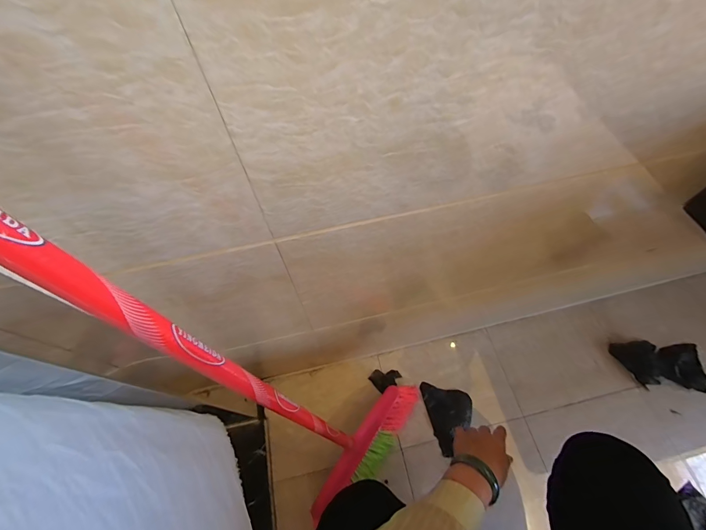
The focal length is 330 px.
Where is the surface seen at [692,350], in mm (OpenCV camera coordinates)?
(821, 208, 787)

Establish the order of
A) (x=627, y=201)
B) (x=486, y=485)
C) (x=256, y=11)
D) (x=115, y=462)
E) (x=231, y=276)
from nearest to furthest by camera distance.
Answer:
(x=256, y=11)
(x=115, y=462)
(x=231, y=276)
(x=486, y=485)
(x=627, y=201)

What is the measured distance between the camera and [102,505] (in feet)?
0.80

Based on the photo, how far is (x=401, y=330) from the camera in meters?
0.83

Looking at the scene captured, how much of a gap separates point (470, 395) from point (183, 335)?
27.80 inches

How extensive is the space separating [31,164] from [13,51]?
0.07m

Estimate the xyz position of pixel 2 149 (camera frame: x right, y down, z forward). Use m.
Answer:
(-0.208, -0.069, 0.193)

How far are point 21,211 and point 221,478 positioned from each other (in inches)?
13.76

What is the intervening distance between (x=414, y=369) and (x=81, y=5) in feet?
2.61

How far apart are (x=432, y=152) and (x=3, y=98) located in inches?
10.79

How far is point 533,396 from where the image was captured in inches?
30.27

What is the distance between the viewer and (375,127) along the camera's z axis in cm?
24.3

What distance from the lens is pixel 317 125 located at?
229 millimetres

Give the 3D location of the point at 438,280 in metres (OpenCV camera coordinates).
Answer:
(0.226, 0.040, 0.862)

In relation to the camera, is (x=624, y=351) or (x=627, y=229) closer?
(x=627, y=229)

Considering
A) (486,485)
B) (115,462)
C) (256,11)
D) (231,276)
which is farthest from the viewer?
(486,485)

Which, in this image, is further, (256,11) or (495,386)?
(495,386)

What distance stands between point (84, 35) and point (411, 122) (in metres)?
0.20

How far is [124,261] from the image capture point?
0.31 m

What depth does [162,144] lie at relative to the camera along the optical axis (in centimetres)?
21.6

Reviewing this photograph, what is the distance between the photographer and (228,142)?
0.739 ft

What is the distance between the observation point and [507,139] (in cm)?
28.6

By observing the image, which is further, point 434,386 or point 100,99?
point 434,386
